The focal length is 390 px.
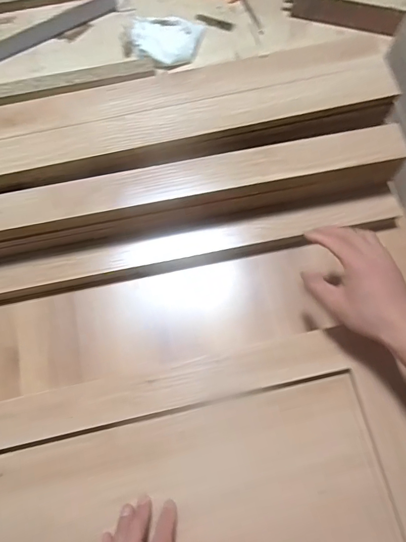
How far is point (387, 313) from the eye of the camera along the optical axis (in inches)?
15.78

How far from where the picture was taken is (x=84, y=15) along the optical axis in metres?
0.728

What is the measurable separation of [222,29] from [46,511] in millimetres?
805

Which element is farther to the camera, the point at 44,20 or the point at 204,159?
the point at 44,20

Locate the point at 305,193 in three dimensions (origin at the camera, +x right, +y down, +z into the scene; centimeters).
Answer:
(16.0, -12.1, 60.3)

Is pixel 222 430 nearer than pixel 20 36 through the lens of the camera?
Yes

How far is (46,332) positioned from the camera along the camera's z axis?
567 mm

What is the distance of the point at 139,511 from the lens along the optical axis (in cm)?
44.0

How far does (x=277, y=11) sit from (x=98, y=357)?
0.697 metres

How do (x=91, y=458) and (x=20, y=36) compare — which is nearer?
(x=91, y=458)

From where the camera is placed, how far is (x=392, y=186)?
618mm

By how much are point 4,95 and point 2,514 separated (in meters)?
0.632

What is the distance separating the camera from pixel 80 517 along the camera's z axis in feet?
1.463

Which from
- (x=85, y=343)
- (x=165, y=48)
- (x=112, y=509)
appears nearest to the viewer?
(x=112, y=509)

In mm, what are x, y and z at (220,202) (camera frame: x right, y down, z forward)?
(28, -111, 621)

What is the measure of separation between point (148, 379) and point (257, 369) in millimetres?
139

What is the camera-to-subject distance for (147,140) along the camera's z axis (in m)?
0.499

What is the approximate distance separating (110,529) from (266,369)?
25.9cm

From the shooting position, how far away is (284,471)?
1.507ft

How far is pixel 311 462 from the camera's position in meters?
0.462

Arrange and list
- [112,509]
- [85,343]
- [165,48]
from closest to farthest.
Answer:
[112,509] < [85,343] < [165,48]

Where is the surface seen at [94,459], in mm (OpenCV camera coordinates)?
(-130, 225, 461)

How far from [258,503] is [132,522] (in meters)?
0.145
